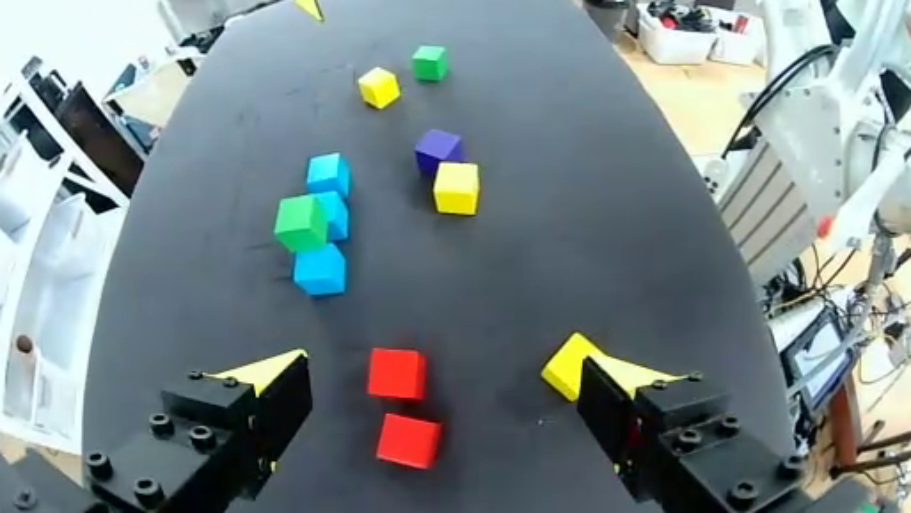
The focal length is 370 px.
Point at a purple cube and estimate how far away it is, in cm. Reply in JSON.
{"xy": [439, 146], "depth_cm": 31.3}
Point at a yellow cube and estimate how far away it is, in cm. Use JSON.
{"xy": [455, 181], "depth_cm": 29.0}
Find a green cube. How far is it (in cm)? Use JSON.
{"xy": [302, 222], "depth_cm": 25.0}
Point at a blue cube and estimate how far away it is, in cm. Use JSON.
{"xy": [322, 270], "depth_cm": 26.3}
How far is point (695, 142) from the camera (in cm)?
130.0
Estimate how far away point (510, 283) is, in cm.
27.2
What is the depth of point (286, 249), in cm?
31.2
